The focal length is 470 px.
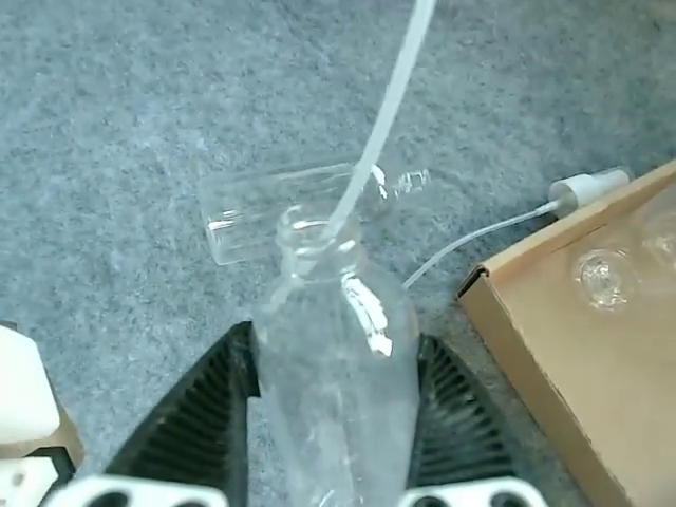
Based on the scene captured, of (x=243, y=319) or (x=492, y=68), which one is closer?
(x=243, y=319)

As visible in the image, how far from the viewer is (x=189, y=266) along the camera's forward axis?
0.770ft

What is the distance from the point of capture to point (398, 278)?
9.47 inches

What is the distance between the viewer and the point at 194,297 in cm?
22.9

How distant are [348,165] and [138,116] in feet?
0.391

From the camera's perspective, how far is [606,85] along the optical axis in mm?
301

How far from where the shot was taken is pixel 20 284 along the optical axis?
225mm

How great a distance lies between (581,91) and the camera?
0.297m

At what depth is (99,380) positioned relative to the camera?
0.694ft

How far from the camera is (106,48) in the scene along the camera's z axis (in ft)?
0.926

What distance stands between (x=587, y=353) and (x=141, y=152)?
0.251m

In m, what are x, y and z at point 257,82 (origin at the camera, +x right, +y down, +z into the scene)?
(-0.054, -0.101, 0.281)

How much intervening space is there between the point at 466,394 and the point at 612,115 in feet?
0.856

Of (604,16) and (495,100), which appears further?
(604,16)

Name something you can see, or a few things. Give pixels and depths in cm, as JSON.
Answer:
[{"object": "uncapped bottle", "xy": [254, 217], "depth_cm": 24.7}, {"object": "dip tube", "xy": [382, 116], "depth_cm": 27.5}]

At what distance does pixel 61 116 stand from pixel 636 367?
32.5cm

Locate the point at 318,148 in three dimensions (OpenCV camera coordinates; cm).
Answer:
(-1.7, -5.9, 26.7)

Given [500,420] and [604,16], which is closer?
[500,420]
